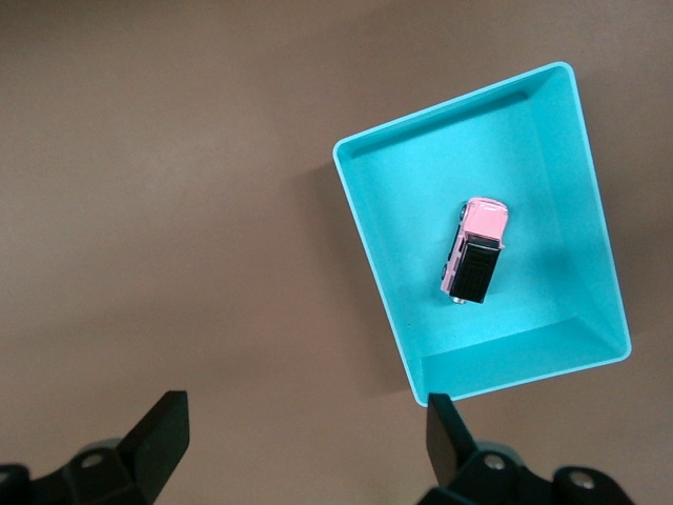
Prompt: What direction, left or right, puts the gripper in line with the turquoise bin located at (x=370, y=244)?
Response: Right.

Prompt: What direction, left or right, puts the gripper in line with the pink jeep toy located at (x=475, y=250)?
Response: Right.

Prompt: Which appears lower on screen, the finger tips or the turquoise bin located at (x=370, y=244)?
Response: The finger tips.

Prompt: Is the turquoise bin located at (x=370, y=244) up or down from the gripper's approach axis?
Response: Up.

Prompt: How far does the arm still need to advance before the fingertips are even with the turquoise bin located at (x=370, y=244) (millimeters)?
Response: 308 millimeters.

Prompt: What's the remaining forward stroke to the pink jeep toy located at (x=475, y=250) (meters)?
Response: 0.319 meters.

